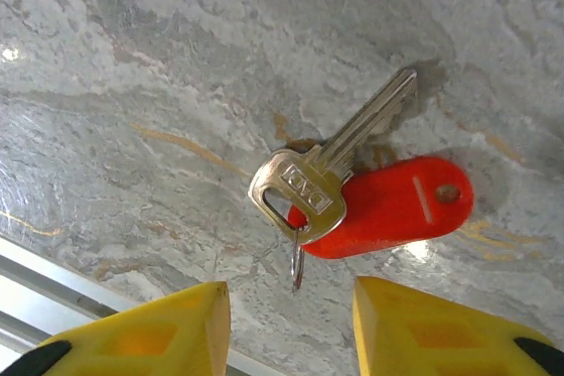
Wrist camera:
If an object sitting exactly at the photo's centre swapped places with the red tag at (392,204), which way would that object move, left or right?
Answer:
Right.
Is the red tag at (392,204) closer to the right or left edge of the photo?
Answer:
Right.
